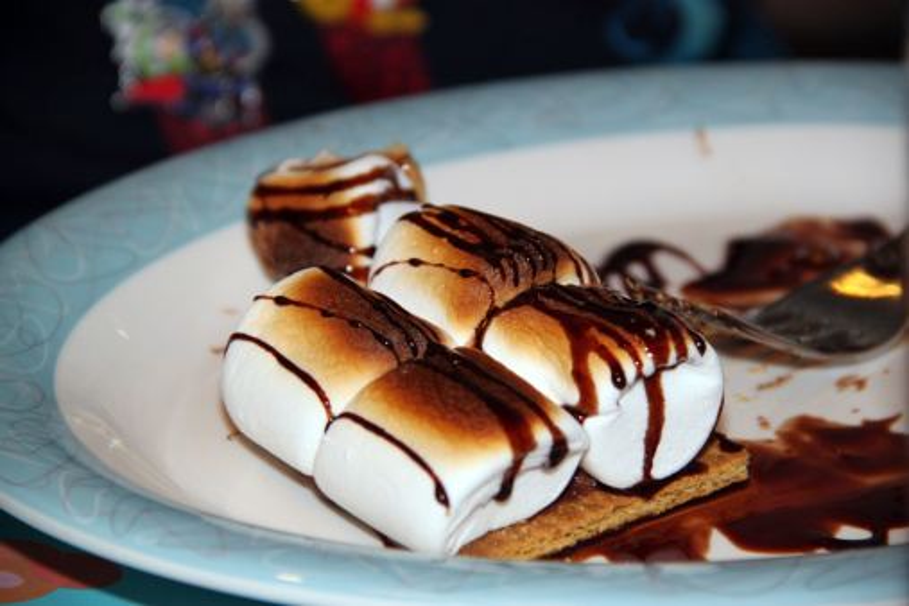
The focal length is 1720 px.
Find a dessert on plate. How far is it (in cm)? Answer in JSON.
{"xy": [474, 382], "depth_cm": 24.7}
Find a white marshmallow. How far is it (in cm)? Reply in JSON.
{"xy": [447, 452], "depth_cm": 23.5}
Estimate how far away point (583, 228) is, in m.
0.347
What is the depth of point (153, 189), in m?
0.333
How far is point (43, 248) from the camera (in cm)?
30.5
